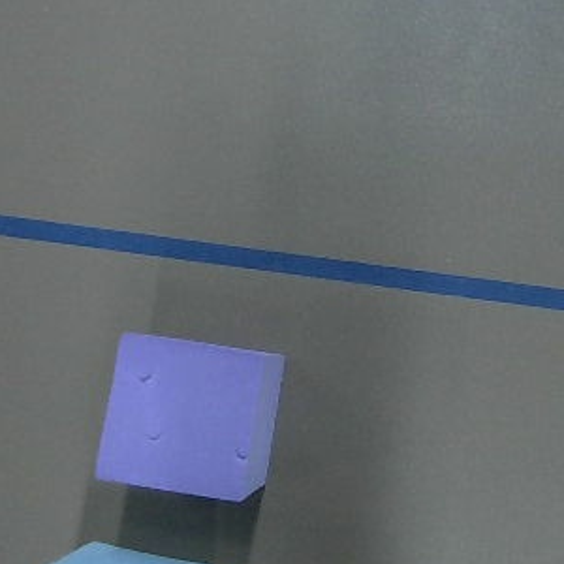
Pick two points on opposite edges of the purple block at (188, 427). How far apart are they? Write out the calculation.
True size ≈ 6.1 cm
Edge pixels: (178, 494), (201, 343)
Apparent size = √((201 − 178)² + (494 − 343)²) = 153 px
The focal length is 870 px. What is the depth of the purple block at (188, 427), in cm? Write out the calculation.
Distance = focal length × true size / apparent size = 870 × 6.1 / 153 = 34.7 cm
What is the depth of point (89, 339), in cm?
41.9
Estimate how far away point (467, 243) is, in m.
0.418
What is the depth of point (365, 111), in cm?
42.8
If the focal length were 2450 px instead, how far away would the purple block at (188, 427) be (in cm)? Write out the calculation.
Distance = focal length × true size / apparent size = 2450 × 6.1 / 153 = 97.7 cm
